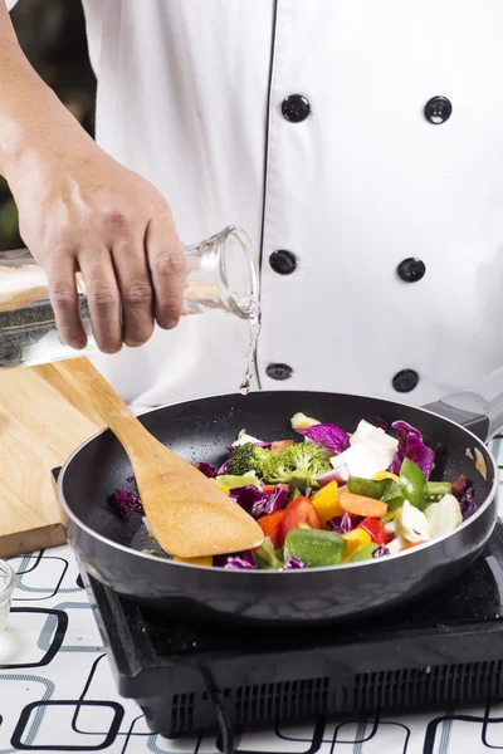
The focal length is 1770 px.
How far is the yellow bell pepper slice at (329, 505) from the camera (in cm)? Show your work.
Opposite edges: (323, 486), (339, 517)
True span ≈ 2.5 cm
Span in the image = √((339 − 323)² + (517 − 486)²) = 35 px
Depth = focal length × true span ÷ span in the image = 1770 × 2.5 ÷ 35 = 126.4 cm
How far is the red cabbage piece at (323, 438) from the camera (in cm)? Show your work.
Opposite edges: (296, 431), (349, 446)
True span ≈ 4.3 cm
Span in the image = √((349 − 296)² + (446 − 431)²) = 55 px
Depth = focal length × true span ÷ span in the image = 1770 × 4.3 ÷ 55 = 138.4 cm
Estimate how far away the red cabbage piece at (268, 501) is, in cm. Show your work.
Opposite edges: (252, 516), (289, 490)
True span ≈ 3.3 cm
Span in the image = √((289 − 252)² + (516 − 490)²) = 45 px
Depth = focal length × true span ÷ span in the image = 1770 × 3.3 ÷ 45 = 129.8 cm
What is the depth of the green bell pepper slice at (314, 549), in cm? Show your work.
Opposite edges: (283, 545), (343, 553)
True span ≈ 4.2 cm
Span in the image = √((343 − 283)² + (553 − 545)²) = 61 px
Depth = focal length × true span ÷ span in the image = 1770 × 4.2 ÷ 61 = 121.9 cm
